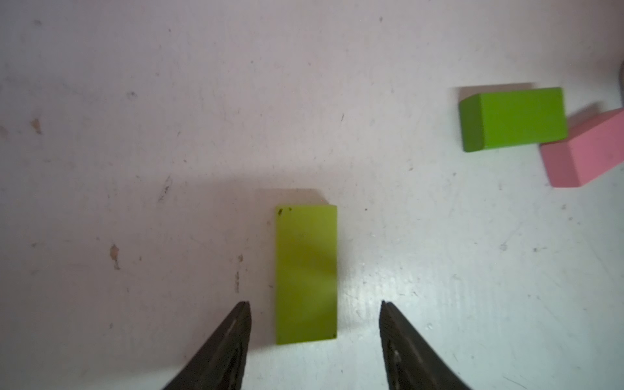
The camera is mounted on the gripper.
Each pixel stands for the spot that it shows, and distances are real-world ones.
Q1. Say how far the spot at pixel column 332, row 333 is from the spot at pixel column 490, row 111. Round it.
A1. Estimated: 5 inches.

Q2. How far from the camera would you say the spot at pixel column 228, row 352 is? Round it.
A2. I'd estimate 3 inches.

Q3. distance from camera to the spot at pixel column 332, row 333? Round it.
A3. It's 4 inches away.

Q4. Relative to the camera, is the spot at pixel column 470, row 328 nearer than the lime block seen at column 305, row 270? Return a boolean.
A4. false

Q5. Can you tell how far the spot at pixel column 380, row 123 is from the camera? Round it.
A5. 5 inches.

